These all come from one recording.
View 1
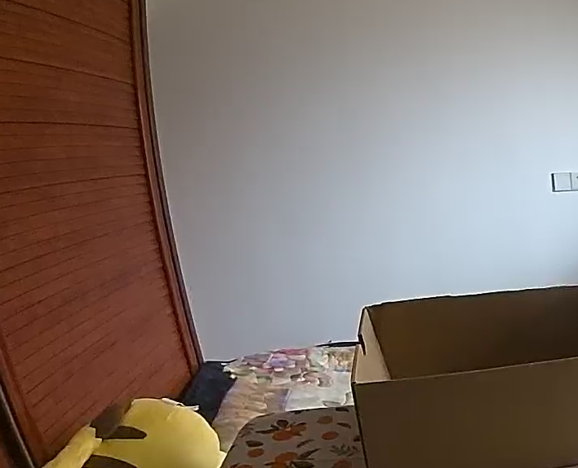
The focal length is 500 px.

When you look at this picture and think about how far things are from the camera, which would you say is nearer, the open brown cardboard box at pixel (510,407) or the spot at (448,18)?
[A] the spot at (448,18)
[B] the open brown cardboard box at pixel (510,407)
B
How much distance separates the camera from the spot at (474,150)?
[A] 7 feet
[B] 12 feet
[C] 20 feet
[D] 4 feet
A
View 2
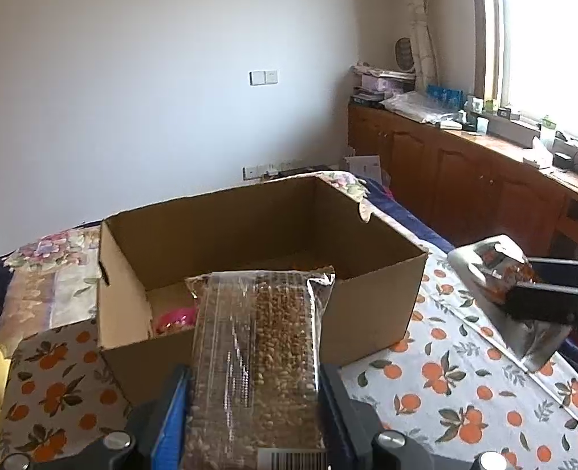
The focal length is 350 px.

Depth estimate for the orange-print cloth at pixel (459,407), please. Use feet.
1 foot
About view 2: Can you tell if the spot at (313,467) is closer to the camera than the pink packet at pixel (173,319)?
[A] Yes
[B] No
A
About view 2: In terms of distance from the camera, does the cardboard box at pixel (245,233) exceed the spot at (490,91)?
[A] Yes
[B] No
B
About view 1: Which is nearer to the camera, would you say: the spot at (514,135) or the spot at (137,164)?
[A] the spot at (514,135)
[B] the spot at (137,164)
B
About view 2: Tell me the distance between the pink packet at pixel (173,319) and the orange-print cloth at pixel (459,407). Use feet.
1 foot
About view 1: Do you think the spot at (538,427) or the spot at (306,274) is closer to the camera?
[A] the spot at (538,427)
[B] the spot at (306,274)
A
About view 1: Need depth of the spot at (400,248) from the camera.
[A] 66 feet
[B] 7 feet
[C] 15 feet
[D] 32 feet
B
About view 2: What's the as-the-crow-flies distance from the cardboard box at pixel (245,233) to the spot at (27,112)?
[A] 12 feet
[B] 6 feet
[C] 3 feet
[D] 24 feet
B
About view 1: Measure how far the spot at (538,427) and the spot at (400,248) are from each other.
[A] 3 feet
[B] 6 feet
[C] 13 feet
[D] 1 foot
B
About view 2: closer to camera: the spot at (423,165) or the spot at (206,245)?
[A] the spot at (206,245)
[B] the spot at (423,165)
A
